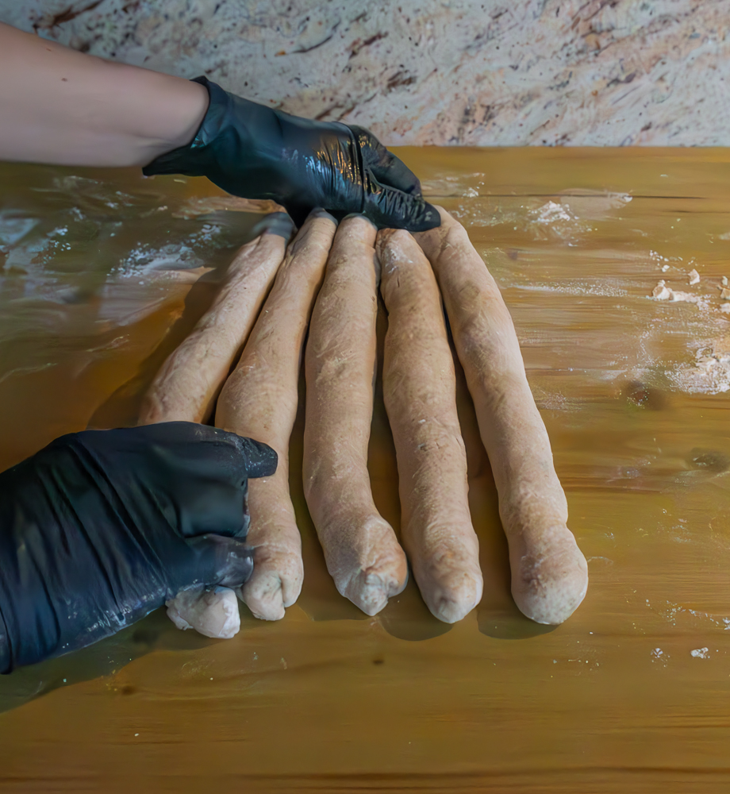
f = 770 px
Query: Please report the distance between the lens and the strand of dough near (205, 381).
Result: The distance between the camera and the strand of dough near (205, 381) comes out to 17.6 in.
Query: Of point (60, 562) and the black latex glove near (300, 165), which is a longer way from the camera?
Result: Of point (60, 562) and the black latex glove near (300, 165), the more distant from the viewpoint is the black latex glove near (300, 165).
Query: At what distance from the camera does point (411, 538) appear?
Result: In this image, the depth of point (411, 538) is roughly 15.1 in.
